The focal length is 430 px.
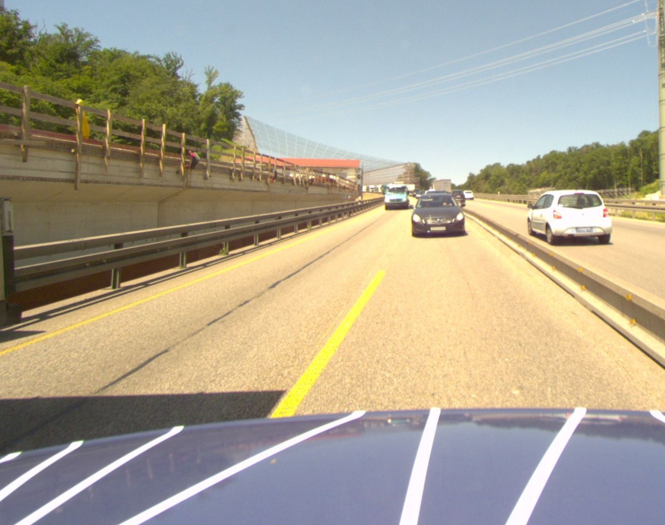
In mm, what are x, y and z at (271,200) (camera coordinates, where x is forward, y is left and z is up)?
(32075, 4082, 4489)

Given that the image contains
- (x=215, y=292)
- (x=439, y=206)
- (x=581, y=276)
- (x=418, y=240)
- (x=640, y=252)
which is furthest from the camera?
(x=439, y=206)

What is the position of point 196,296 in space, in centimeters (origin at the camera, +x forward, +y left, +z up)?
(829, 219, -51)

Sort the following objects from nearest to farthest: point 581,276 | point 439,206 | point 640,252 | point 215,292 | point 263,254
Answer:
1. point 581,276
2. point 215,292
3. point 640,252
4. point 263,254
5. point 439,206

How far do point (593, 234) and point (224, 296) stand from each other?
24.7 feet

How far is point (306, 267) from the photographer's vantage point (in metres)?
10.4

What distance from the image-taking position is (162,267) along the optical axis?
11375 millimetres

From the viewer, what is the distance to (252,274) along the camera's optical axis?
10059mm

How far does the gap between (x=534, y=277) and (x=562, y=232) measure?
102 inches

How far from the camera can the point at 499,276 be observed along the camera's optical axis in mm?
7829

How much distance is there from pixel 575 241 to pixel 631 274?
1.60m

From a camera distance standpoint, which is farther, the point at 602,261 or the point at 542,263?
the point at 602,261

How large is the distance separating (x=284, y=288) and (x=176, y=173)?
40.1 feet

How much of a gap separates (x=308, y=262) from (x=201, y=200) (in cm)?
1293

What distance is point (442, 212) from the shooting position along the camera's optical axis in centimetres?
1451

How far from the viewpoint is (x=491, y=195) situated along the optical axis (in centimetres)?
5905

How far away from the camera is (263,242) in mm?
16920

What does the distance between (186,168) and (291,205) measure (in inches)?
733

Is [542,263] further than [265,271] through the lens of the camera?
No

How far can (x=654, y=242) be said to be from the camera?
1039cm

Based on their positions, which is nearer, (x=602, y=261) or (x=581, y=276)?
(x=581, y=276)

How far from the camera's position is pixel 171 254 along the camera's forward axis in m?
9.81

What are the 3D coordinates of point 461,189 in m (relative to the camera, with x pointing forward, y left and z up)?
(49.60, -15.55, 8.67)
